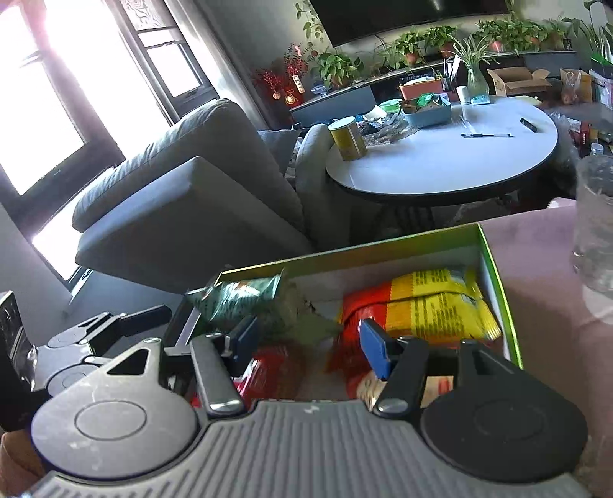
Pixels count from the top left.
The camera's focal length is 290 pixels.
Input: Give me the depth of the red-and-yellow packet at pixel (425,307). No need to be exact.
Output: It's 20 cm away.
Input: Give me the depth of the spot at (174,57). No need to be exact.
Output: It's 154 cm away.
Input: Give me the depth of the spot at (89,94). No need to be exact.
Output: It's 95 cm away.
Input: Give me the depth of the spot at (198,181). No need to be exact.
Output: It's 40 cm away.
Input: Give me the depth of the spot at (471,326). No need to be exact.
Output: It's 17 cm away.
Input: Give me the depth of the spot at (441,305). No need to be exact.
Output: It's 19 cm away.
